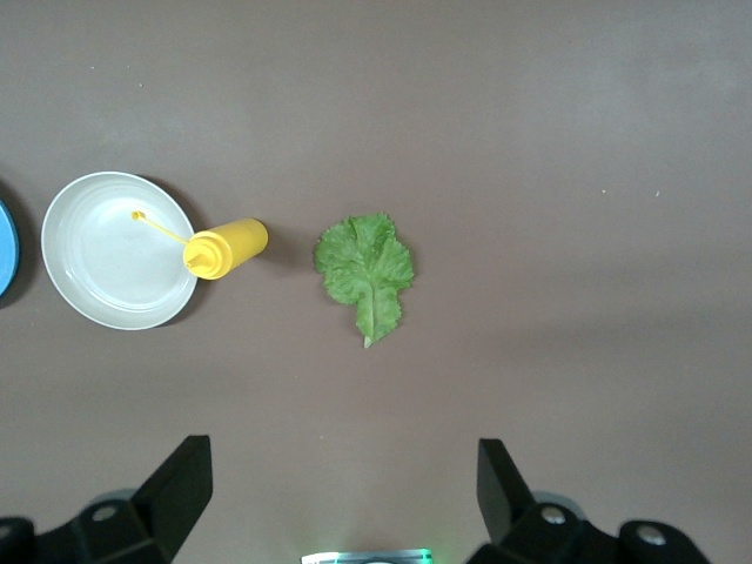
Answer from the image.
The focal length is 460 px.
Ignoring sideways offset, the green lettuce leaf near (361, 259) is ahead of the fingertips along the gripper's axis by 40.7cm.
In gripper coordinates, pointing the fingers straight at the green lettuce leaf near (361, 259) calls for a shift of 0.7cm left and 4.4cm up.
